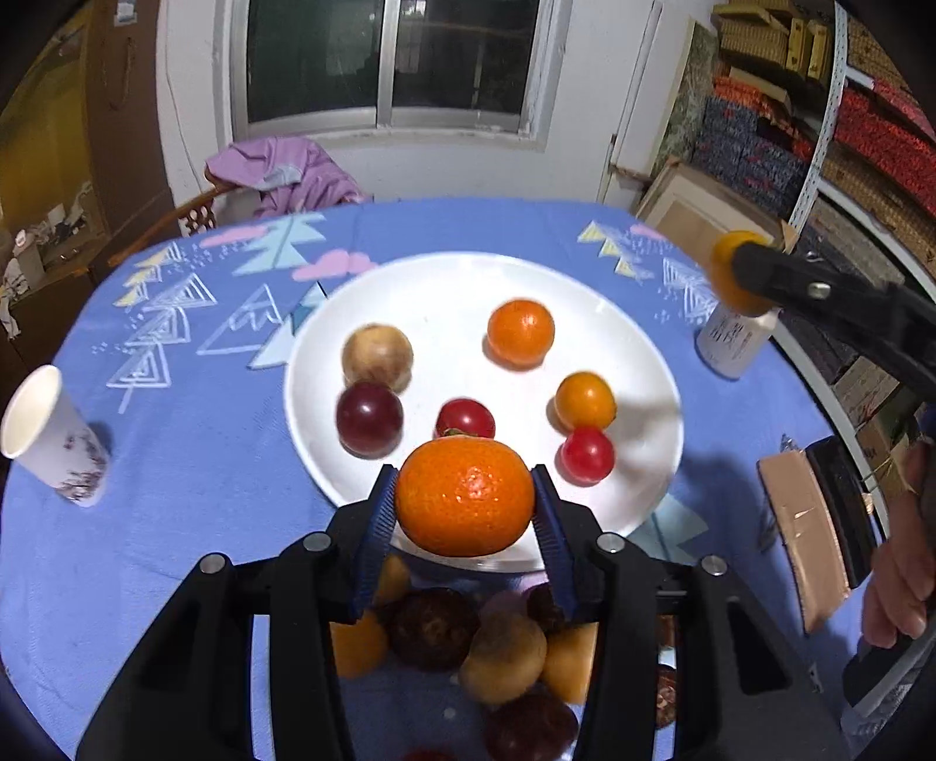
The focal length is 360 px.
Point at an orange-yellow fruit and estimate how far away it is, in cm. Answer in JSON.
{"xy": [463, 490], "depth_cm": 9.3}
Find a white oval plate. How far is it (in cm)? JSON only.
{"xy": [440, 300], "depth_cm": 28.9}
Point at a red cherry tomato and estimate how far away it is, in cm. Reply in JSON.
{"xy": [586, 455], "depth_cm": 18.4}
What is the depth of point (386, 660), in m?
0.13
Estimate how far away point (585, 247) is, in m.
0.42
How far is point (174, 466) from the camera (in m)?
0.18
